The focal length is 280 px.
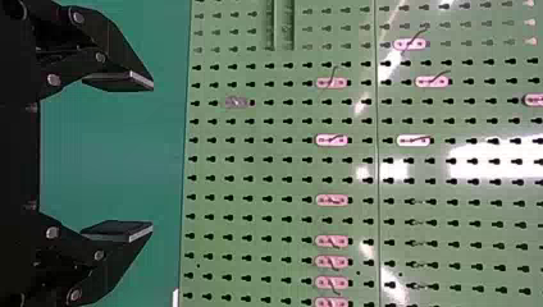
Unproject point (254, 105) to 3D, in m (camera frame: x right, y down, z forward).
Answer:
(-0.045, -0.137, 0.759)

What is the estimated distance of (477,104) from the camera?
70.1 centimetres

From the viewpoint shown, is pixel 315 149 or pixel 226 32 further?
pixel 226 32

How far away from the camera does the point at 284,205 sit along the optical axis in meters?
0.725

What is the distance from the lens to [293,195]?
2.379 feet

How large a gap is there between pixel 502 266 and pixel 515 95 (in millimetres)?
428

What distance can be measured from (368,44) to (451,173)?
401mm

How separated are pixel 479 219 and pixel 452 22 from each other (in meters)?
0.514

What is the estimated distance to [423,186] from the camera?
696 mm

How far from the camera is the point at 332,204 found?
2.342 feet

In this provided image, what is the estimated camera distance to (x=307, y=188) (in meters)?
0.723

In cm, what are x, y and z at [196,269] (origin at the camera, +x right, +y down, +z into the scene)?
(-19.7, 30.2, 73.0)

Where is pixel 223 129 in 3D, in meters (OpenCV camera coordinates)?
(-0.130, -0.070, 0.761)

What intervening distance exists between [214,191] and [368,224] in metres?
0.409

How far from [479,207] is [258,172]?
1.842 feet

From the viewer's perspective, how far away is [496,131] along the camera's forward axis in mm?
691

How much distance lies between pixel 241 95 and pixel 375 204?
1.504ft

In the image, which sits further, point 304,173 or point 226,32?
point 226,32

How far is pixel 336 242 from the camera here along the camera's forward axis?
0.704 metres

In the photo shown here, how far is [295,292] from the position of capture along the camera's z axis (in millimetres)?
704
